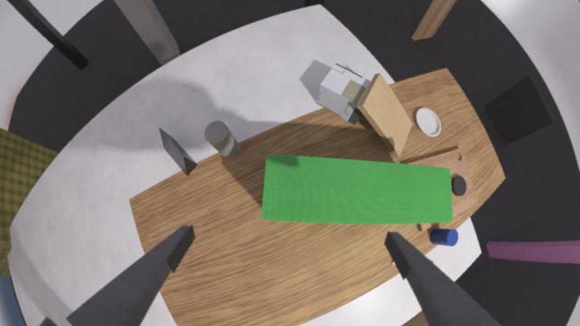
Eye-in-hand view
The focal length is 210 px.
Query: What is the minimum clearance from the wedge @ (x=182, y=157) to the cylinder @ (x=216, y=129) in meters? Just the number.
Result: 0.040
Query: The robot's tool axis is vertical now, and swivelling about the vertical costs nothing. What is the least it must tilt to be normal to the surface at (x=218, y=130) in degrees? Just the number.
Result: 0
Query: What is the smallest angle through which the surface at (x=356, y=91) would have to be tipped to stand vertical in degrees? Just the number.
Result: 90
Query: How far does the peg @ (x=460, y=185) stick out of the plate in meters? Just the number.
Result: 0.008
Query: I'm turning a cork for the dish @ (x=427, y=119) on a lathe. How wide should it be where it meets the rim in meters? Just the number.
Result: 0.046
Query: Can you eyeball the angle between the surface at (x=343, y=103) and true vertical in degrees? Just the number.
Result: 1
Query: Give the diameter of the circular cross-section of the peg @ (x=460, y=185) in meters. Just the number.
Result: 0.032
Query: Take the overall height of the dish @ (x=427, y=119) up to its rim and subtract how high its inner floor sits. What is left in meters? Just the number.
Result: 0.006
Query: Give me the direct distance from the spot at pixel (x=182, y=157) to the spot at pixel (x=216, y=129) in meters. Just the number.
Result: 0.066
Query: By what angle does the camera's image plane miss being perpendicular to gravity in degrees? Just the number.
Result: 15
